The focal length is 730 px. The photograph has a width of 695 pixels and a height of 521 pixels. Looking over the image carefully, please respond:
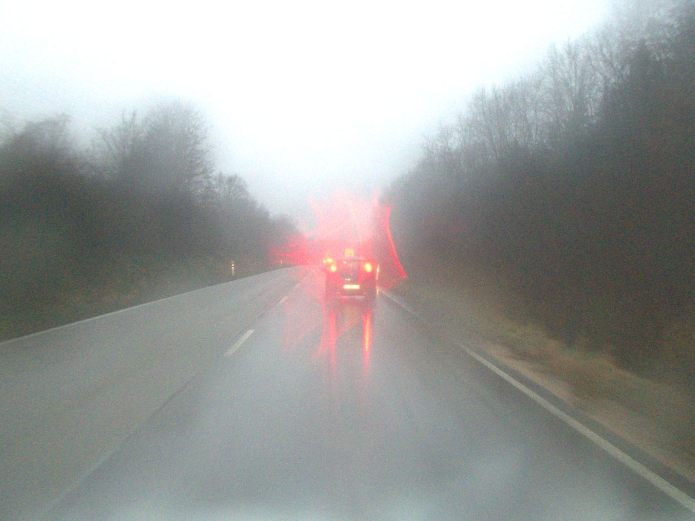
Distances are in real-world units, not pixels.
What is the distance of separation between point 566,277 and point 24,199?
58.0 feet

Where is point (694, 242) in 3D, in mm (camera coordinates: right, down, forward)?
(7231, -356, 15319)

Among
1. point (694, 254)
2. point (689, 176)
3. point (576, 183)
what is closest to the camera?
point (694, 254)

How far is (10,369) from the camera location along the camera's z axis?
9.65 meters

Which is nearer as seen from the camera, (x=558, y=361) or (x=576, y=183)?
(x=558, y=361)

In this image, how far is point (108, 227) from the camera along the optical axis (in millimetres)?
35380

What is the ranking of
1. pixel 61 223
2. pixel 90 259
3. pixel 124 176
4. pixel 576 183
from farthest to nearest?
1. pixel 124 176
2. pixel 90 259
3. pixel 61 223
4. pixel 576 183

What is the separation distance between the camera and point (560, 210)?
26.8 m

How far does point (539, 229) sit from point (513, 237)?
1.80m

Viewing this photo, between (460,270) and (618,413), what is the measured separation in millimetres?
26355

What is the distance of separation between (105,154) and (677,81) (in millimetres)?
29817

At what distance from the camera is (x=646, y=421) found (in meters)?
7.41

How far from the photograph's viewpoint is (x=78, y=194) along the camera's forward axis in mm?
27466

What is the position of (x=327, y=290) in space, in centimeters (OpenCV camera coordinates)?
(-64, 91, 2342)

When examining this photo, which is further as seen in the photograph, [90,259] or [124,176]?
[124,176]

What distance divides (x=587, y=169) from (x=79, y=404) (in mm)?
18742

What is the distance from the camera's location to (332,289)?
2348 centimetres

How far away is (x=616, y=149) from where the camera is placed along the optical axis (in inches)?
721

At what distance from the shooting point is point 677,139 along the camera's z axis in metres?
37.2

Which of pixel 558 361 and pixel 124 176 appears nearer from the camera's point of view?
pixel 558 361

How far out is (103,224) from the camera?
3520cm

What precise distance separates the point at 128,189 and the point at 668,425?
35.9 metres

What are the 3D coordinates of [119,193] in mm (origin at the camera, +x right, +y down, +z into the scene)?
(-11703, -3295, 37789)
